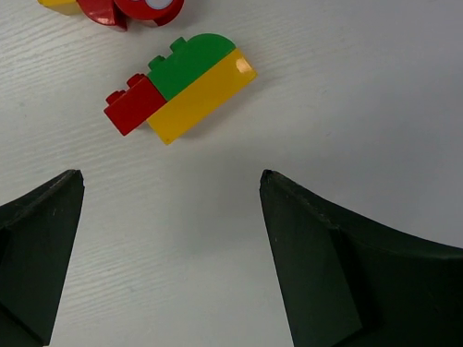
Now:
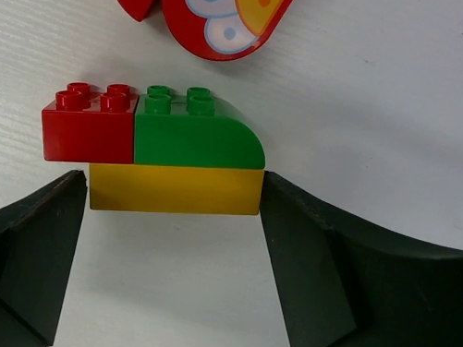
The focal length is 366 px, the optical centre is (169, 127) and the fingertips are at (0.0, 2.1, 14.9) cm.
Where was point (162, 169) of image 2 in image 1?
[182, 93]
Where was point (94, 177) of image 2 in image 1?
[153, 128]
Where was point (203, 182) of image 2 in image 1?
[209, 83]
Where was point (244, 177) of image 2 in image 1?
[229, 60]
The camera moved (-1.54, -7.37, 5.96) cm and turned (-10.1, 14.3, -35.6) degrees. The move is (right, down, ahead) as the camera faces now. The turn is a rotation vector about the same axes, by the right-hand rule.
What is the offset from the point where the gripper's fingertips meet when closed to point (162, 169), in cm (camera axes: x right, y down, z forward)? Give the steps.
Match in image 1: (182, 93)
Lens distortion: small
Without the rotation = (182, 93) rotated by (10.1, -14.3, 35.6) degrees = (133, 15)
Disparity in y = 15 - 169 = -154 px
Pixels from centre = 15 - 127 = -112 px
Depth = (focal length * move down - pixels from centre * move ahead) / disparity = (366 * (-7.37) - (-112) * 5.96) / (-154) = (-2697.42 - (-667.52)) / (-154) = -2029.9 / (-154) = 13.2 cm
Right of the camera = (x - centre x) * depth / focal length = (162 - 169) * 13.2 / 366 = -0.3 cm
Down from the camera = (y - centre y) * depth / focal length = (169 - 127) * 13.2 / 366 = 1.5 cm
From the fingertips = (right, down, depth) - fingertips = (-0.3, 1.5, 13.2) - (0.0, 2.1, 14.9) = (-0.3, -0.6, -1.7) cm
Between the fingers? maybe
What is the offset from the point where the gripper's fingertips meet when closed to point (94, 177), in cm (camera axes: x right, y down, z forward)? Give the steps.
Match in image 1: (153, 128)
Lens distortion: small
Without the rotation = (153, 128) rotated by (10.1, -14.3, 35.6) degrees = (86, 26)
Disparity in y = 26 - 177 = -151 px
Pixels from centre = 26 - 127 = -101 px
Depth = (focal length * move down - pixels from centre * move ahead) / disparity = (366 * (-7.37) - (-101) * 5.96) / (-151) = (-2697.42 - (-601.96)) / (-151) = -2095.46 / (-151) = 13.9 cm
Right of the camera = (x - centre x) * depth / focal length = (94 - 169) * 13.9 / 366 = -2.8 cm
Down from the camera = (y - centre y) * depth / focal length = (177 - 127) * 13.9 / 366 = 1.9 cm
From the fingertips = (right, down, depth) - fingertips = (-2.8, 1.9, 13.9) - (0.0, 2.1, 14.9) = (-2.8, -0.2, -1.0) cm
Between the fingers? maybe
